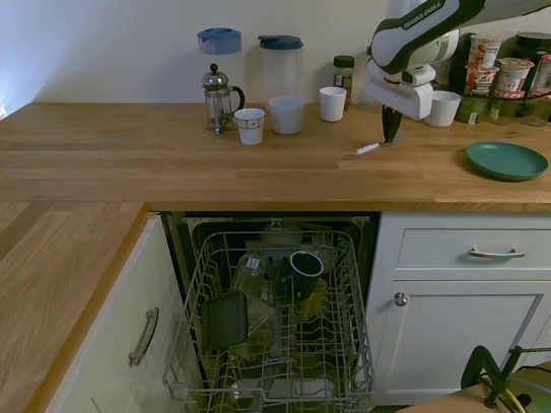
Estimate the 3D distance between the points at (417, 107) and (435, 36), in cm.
23.3
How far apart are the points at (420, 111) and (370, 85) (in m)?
0.168
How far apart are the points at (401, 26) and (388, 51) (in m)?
0.047
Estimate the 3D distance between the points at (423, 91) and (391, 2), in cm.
19.2
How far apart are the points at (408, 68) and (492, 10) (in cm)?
19.7
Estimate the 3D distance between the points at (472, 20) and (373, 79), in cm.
37.5
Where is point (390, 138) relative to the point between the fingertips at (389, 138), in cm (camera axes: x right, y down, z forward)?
-0.1, 0.4, -1.4
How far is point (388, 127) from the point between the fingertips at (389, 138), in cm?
3.5
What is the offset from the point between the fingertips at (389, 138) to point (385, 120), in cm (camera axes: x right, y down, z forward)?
-1.8, -3.8, -3.1
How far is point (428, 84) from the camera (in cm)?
89.4
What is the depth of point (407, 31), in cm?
71.3
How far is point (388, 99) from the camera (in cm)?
97.6
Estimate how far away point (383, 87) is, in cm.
97.5
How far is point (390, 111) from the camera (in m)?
1.000
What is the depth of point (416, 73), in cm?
87.2
